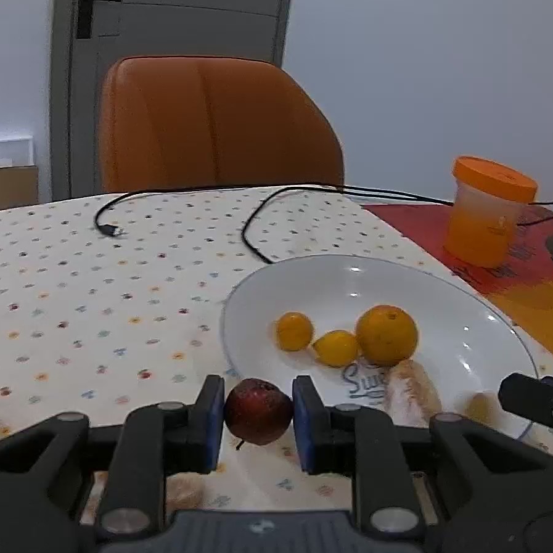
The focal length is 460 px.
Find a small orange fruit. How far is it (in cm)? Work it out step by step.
Location: (294, 329)
Opposite edges: (294, 311), (294, 351)
Span in pixels = 351 - 311 = 40 px
Actual span ≈ 2.6 cm
Depth = focal length · actual span / span in pixels = 460 · 2.6 / 40 = 29.9 cm
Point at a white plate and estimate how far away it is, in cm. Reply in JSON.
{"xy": [469, 349], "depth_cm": 30.6}
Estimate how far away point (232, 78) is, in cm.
72.6
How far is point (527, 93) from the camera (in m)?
0.797
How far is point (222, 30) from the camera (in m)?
1.542
